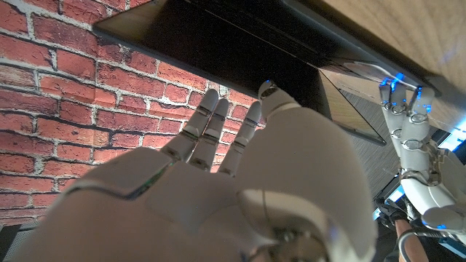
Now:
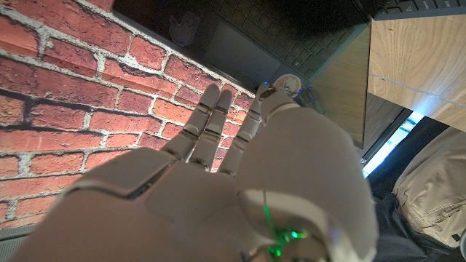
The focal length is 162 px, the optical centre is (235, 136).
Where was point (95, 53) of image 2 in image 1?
[145, 99]
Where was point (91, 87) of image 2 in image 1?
[142, 120]
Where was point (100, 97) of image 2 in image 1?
[148, 125]
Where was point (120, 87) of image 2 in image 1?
[160, 117]
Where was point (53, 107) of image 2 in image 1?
[123, 134]
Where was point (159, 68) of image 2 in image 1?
[185, 101]
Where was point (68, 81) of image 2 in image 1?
[130, 118]
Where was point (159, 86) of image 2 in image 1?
[186, 113]
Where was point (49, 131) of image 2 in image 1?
[121, 149]
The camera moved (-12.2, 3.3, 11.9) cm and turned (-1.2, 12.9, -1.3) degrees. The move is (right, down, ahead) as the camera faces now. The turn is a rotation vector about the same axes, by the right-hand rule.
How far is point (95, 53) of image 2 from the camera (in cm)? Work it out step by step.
Same point in image 1: (145, 99)
Lens distortion: small, but non-square pixels can throw off triangulation
Estimated depth ≈ 37.4 cm
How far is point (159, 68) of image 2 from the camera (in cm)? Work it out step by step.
Same point in image 1: (185, 101)
Lens distortion: small, but non-square pixels can throw off triangulation
Estimated depth ≈ 47.3 cm
